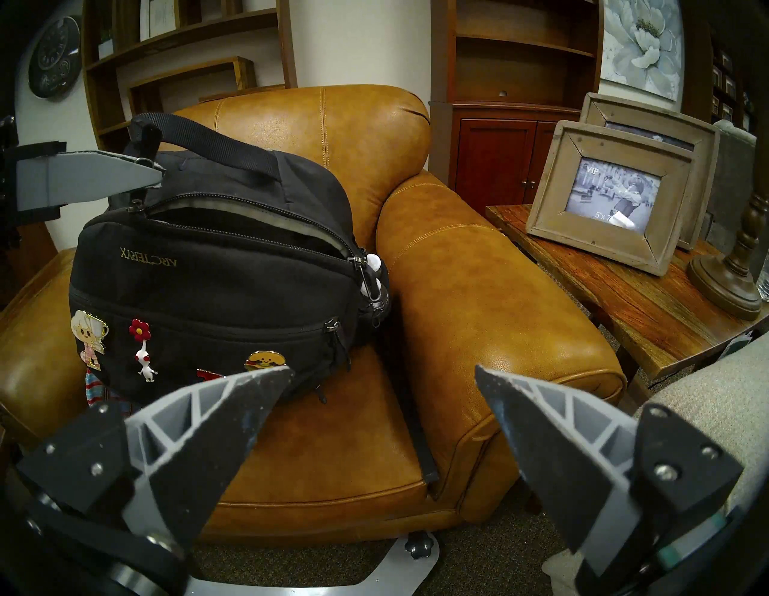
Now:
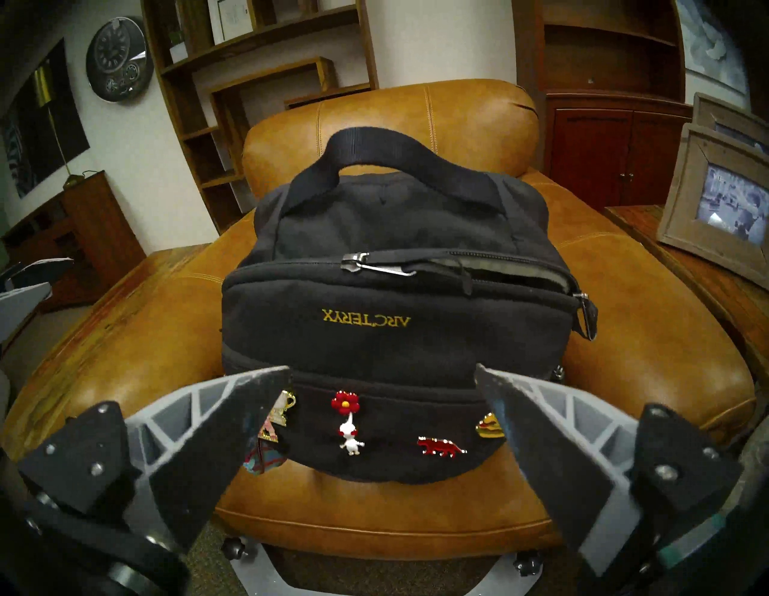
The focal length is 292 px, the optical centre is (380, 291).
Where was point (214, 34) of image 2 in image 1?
[141, 32]
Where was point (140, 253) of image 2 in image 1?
[52, 252]
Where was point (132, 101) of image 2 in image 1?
[59, 97]
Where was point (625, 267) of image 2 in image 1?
[474, 252]
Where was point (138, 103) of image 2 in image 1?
[64, 99]
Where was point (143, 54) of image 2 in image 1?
[76, 51]
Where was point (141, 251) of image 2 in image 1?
[54, 250]
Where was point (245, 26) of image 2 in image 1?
[170, 25]
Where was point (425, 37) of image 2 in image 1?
[344, 44]
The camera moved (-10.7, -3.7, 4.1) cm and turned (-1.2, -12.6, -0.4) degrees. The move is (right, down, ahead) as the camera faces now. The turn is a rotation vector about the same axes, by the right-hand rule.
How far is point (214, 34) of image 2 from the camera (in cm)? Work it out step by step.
Same point in image 1: (141, 32)
Lens distortion: too large to triangulate
Depth by eye ≈ 128.7 cm
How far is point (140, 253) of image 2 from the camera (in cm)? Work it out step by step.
Same point in image 1: (52, 252)
Lens distortion: too large to triangulate
Depth by eye ≈ 221.7 cm
